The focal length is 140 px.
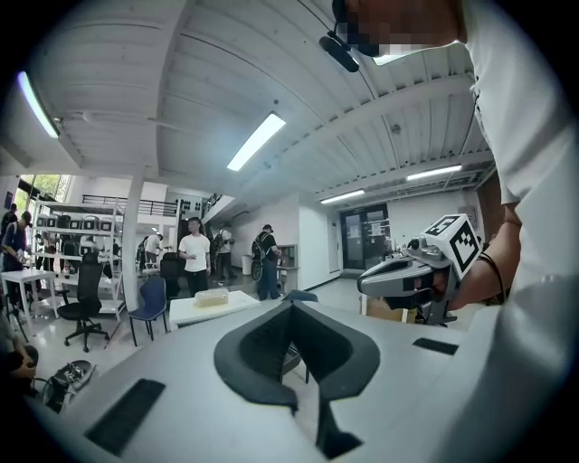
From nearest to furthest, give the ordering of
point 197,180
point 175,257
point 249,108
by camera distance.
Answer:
point 249,108 → point 175,257 → point 197,180

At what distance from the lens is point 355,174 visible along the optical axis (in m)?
2.915

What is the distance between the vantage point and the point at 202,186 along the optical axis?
113.20 inches

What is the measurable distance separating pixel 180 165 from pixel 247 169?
1.469 meters

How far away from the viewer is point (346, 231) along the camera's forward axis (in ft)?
16.480

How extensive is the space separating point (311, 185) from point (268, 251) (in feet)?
7.138

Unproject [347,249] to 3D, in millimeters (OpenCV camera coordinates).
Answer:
(2294, 646, 4958)

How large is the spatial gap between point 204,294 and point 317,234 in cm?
375.0

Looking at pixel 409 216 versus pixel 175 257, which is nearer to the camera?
pixel 175 257

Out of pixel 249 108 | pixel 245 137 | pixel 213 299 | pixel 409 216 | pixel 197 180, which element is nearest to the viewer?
pixel 213 299

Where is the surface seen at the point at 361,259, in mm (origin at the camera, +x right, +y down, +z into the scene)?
(2666, 974, 4561)

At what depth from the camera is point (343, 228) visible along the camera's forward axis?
202.01 inches

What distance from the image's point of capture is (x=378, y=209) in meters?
4.199

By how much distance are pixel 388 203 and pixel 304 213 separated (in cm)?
289.7

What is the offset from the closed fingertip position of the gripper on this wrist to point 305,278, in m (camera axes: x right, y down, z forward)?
(0.456, 1.195, 3.407)

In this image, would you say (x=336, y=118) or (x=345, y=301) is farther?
(x=345, y=301)

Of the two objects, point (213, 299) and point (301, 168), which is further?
point (301, 168)

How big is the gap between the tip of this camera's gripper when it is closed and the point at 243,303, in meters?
0.660

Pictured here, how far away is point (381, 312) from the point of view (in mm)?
1352

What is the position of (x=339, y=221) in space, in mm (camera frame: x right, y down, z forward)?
(2043, -444, 5181)

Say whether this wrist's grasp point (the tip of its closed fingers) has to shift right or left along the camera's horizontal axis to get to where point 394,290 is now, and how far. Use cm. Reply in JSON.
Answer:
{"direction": "right", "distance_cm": 13.9}

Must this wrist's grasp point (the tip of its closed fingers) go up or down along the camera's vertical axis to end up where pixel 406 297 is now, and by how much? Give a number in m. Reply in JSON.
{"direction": "down", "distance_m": 0.037}

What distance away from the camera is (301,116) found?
1.492 m

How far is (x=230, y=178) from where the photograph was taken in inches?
122.43

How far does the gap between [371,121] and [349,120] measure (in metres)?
0.411

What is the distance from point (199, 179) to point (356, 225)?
5.164m

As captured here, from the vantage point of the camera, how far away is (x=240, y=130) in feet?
5.547
